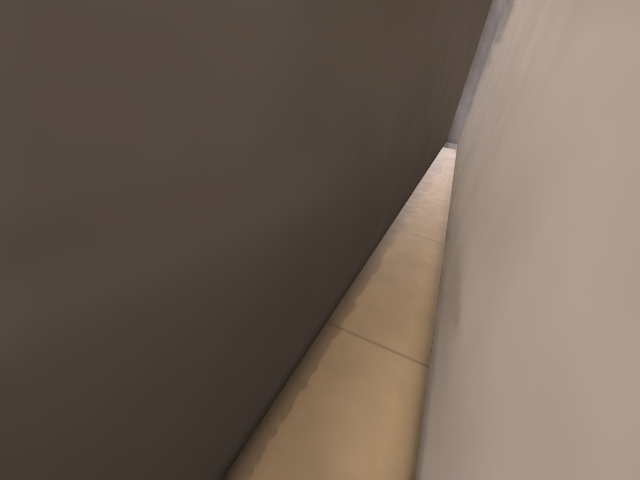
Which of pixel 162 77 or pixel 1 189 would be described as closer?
pixel 1 189

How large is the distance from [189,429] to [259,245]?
15.4 centimetres

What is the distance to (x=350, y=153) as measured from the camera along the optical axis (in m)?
0.375

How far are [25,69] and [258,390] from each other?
34.0 centimetres

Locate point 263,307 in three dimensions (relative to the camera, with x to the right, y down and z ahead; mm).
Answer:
(-55, 66, 277)

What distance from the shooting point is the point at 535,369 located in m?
0.163

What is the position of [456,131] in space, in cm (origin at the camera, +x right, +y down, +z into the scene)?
(253.2, -201.3, 524.8)

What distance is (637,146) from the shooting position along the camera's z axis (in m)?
0.140

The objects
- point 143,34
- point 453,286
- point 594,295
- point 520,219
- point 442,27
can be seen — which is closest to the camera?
point 143,34

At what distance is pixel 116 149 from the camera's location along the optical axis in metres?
0.111

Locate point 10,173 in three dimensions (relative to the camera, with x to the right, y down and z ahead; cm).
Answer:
(-9.4, -2.0, 8.6)

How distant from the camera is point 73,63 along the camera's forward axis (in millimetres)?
91

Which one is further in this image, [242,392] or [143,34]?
[242,392]

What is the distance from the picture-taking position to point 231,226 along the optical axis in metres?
0.192

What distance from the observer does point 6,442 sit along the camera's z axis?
0.107 metres

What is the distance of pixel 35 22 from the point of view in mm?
81

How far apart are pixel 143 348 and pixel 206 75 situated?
0.146 meters

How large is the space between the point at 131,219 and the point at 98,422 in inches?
4.18

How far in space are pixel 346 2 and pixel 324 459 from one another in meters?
0.487

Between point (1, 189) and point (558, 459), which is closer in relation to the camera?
point (1, 189)

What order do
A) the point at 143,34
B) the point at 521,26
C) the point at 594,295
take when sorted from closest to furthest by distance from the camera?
the point at 143,34 < the point at 594,295 < the point at 521,26

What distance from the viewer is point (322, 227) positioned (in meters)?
0.364
